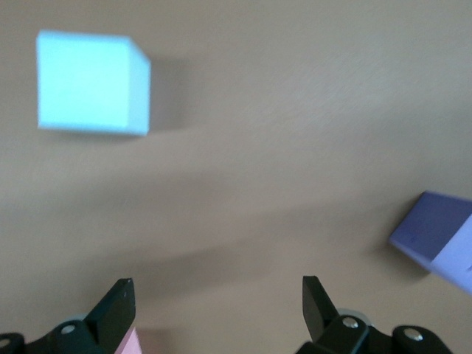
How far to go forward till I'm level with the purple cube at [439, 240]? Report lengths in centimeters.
6.1
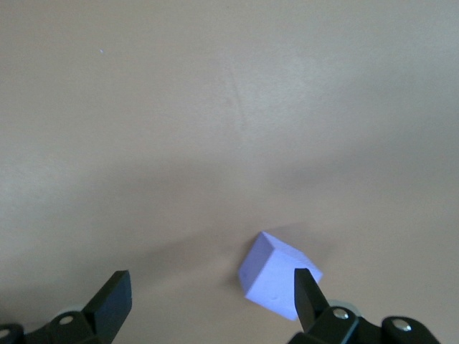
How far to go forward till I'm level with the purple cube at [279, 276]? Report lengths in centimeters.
11.2
